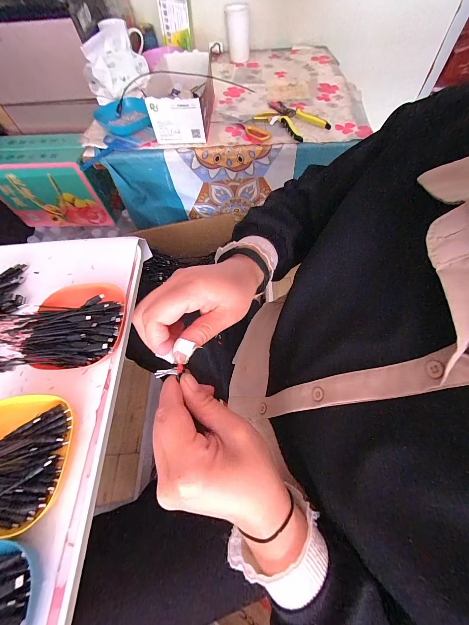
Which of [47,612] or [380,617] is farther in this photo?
[47,612]

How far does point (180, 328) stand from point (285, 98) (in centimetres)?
78.9

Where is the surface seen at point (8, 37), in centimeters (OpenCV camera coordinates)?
(-52.3, -64.5, 57.5)

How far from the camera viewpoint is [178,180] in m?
0.660

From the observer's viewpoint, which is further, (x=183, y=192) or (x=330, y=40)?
(x=330, y=40)

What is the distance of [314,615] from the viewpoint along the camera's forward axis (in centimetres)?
19.1

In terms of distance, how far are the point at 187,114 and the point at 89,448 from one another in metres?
0.650

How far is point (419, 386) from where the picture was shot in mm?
181

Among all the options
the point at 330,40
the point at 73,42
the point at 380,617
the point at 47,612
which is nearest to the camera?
the point at 380,617

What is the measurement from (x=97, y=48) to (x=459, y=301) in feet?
2.989

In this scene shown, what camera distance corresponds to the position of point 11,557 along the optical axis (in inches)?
11.67

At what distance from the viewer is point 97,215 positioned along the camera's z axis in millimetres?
877

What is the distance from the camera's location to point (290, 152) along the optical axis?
0.587 metres

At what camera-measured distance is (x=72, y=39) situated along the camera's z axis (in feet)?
1.899

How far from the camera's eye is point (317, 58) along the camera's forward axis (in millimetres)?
786

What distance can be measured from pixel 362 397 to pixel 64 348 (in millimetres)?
375

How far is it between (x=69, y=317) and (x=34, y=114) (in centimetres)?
78.4

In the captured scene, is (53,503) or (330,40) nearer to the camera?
(53,503)

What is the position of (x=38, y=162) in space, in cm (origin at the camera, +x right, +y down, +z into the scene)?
(-54.1, -42.2, 70.6)

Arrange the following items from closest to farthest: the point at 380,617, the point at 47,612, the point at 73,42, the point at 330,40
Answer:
1. the point at 380,617
2. the point at 47,612
3. the point at 73,42
4. the point at 330,40

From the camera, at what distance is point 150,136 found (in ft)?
2.028

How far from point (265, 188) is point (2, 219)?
86.3 cm

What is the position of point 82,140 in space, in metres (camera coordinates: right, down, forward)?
(-0.369, -0.426, 0.615)
